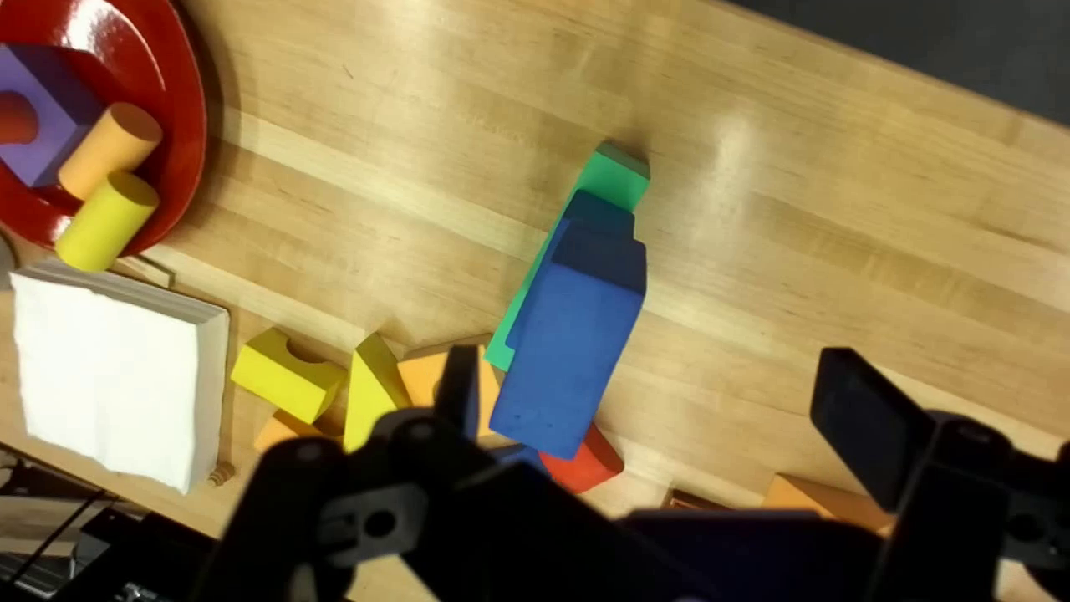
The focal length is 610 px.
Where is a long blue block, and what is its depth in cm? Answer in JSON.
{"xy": [585, 298], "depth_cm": 21.3}
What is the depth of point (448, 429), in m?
0.115
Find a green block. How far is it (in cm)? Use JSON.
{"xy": [614, 178], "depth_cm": 34.4}
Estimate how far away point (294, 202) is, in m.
0.468
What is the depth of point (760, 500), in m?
0.481
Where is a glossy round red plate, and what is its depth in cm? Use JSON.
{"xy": [120, 38], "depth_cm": 44.9}
